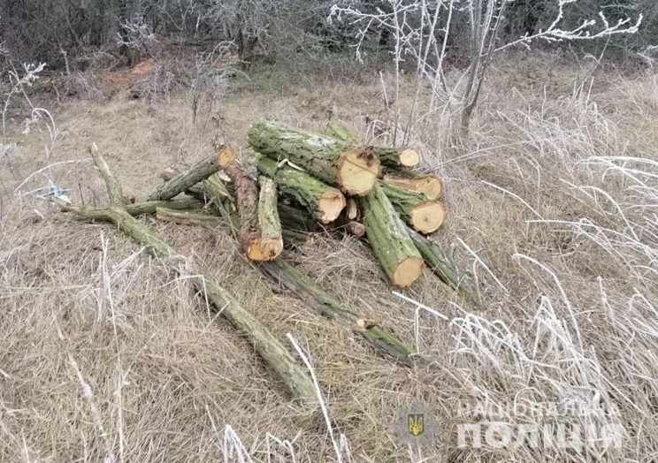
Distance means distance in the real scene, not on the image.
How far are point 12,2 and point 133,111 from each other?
2.94m

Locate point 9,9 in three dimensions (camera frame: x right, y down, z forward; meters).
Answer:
(-4.61, -3.21, 6.93)

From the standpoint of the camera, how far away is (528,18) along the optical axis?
8.41 metres

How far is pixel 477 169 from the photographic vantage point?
365 cm

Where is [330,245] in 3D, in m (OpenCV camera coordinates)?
(0.01, 0.08, 2.72)

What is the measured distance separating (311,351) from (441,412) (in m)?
0.63

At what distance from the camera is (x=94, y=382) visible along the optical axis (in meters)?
1.97

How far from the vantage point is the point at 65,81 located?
6555 mm

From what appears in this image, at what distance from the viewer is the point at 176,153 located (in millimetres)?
5109

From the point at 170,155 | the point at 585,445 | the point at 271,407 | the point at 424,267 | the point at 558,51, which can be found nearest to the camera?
the point at 585,445

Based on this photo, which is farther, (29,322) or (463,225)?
(463,225)

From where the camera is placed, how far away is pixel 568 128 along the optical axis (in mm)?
4168

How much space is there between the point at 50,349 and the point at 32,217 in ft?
4.74

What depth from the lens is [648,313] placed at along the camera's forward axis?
6.87 feet

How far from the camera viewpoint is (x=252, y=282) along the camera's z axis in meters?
2.58

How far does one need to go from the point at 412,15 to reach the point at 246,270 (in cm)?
608

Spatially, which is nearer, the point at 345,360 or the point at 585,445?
the point at 585,445

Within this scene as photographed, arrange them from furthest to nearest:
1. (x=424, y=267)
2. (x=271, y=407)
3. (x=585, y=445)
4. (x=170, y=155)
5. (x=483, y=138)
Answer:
1. (x=170, y=155)
2. (x=483, y=138)
3. (x=424, y=267)
4. (x=271, y=407)
5. (x=585, y=445)

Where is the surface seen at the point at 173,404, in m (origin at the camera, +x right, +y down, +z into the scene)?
(-0.62, 0.70, 1.93)

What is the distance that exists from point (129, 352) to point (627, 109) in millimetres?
5013

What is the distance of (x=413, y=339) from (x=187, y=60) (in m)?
6.28

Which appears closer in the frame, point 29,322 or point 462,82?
point 29,322

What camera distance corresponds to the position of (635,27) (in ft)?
10.8
